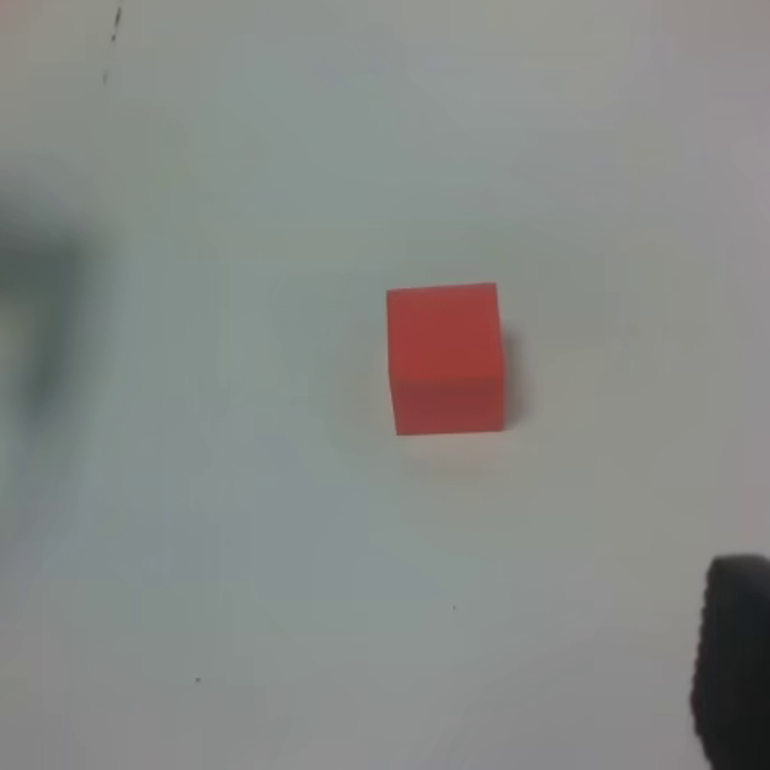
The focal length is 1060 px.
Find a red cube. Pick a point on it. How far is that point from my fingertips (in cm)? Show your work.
Where the fingertips would meet: pixel (292, 625), depth ≈ 12.0 cm
Red cube: pixel (445, 356), depth ≈ 33.9 cm
Forward = object depth - fingertip depth = 33.9 - 12.0 = 21.9 cm
Right of the fingertips ≈ 5.7 cm
Down from the fingertips ≈ -2.9 cm
Distance = √(forward² + right² + down²) = √(21.9² + 5.7² + (-2.9)²) = 22.8 cm
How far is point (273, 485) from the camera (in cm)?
36.0
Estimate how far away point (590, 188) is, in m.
0.425
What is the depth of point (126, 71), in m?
0.511
